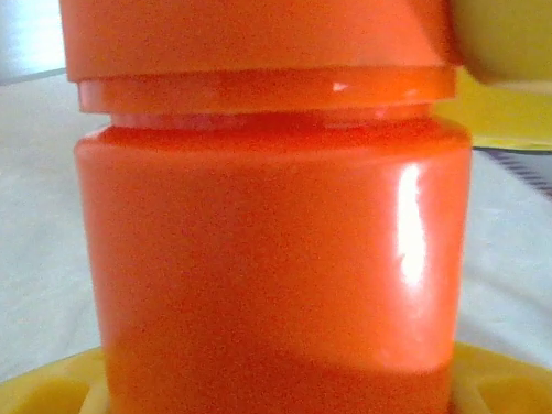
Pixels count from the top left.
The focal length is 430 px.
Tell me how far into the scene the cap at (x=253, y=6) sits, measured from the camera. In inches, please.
1.7 in
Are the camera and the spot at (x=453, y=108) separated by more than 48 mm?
yes
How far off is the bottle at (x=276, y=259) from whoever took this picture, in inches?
1.9 in
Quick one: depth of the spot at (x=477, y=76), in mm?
49 mm
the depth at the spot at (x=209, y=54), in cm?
4.6 cm
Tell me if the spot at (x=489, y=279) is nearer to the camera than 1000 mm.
yes
